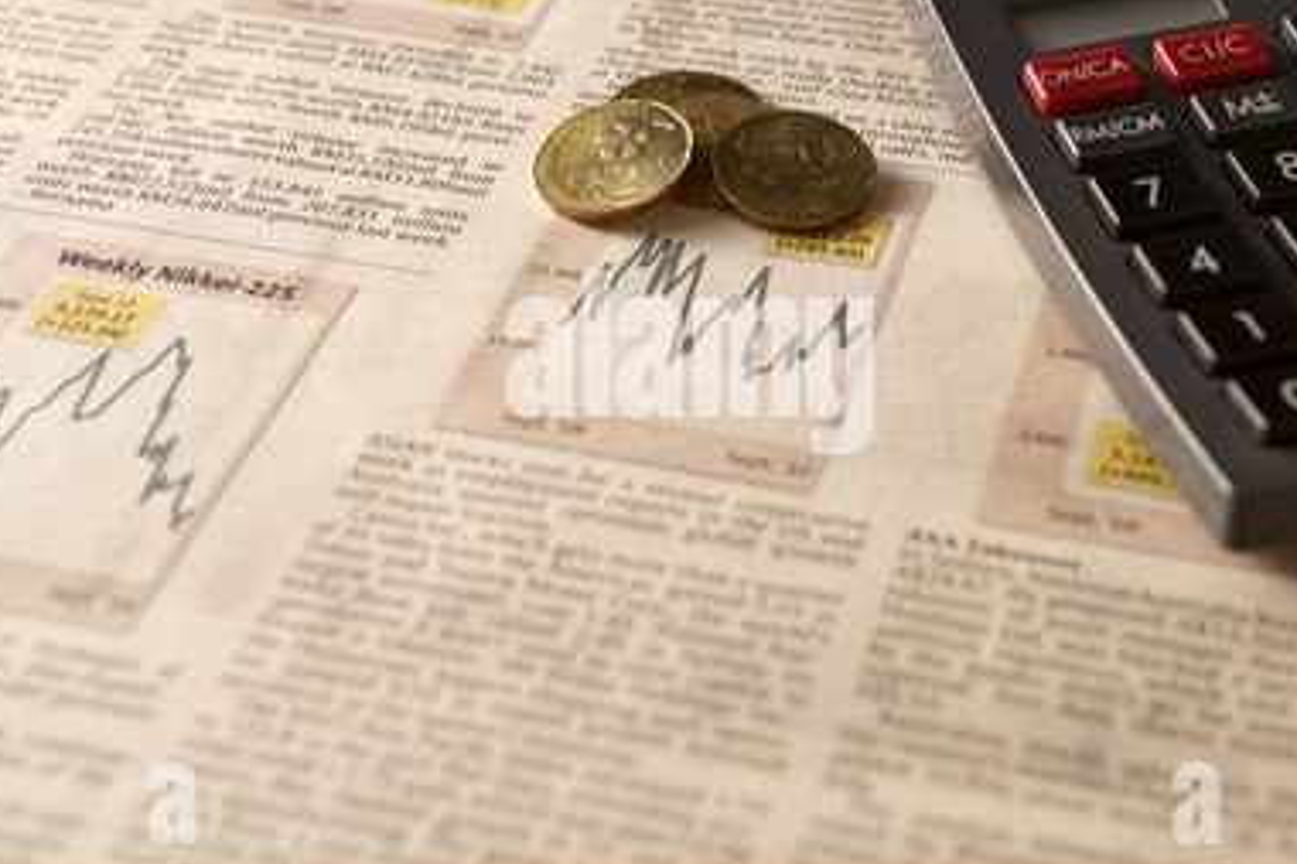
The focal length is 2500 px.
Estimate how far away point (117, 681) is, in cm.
30.1
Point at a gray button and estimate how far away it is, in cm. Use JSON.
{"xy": [1247, 114], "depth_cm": 33.0}
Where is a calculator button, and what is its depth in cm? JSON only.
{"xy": [1247, 332], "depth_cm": 30.4}
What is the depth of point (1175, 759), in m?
0.290
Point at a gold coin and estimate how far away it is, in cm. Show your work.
Pixel: (612, 162)
Edge pixels: (540, 189), (687, 131)
Apparent size = √((687 − 540)² + (189 − 131)²) = 158 px
True size ≈ 2.3 cm
Distance = focal length × true size / apparent size = 2500 × 2.3 / 158 = 36.4 cm
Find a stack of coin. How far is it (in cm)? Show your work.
Pixel: (704, 158)
Edge pixels: (544, 148), (875, 165)
Apparent size = √((875 − 544)² + (165 − 148)²) = 331 px
True size ≈ 4.8 cm
Distance = focal length × true size / apparent size = 2500 × 4.8 / 331 = 36.3 cm
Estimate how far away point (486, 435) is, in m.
0.325
